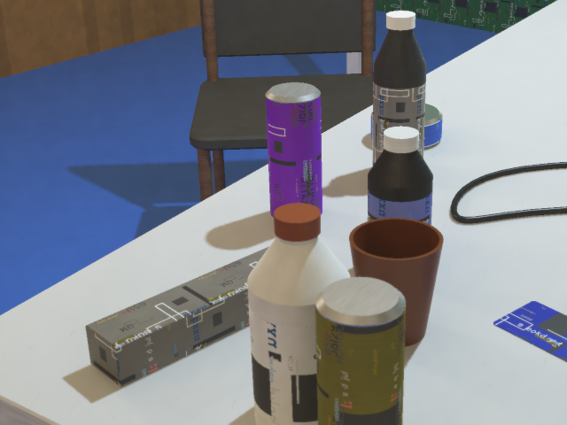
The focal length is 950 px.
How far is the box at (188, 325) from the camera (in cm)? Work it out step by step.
Physical size ~ 5.5 cm
Edges: (172, 288), (198, 349)
Apparent size = sqrt((198 - 172)**2 + (349 - 288)**2) = 66 px
Depth = focal length * physical size / apparent size = 950 * 5.5 / 66 = 79.2 cm
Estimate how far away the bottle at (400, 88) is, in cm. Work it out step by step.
Physical size ~ 5.5 cm
Edges: (373, 88), (425, 88)
Apparent size = 425 - 373 = 52 px
Depth = focal length * physical size / apparent size = 950 * 5.5 / 52 = 100.5 cm
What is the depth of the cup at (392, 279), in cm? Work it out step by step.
Physical size ~ 6.1 cm
Edges: (355, 272), (433, 287)
Apparent size = sqrt((433 - 355)**2 + (287 - 272)**2) = 79 px
Depth = focal length * physical size / apparent size = 950 * 6.1 / 79 = 73.4 cm
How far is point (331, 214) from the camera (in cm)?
96.8
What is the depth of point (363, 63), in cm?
231.7
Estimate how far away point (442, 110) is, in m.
1.241
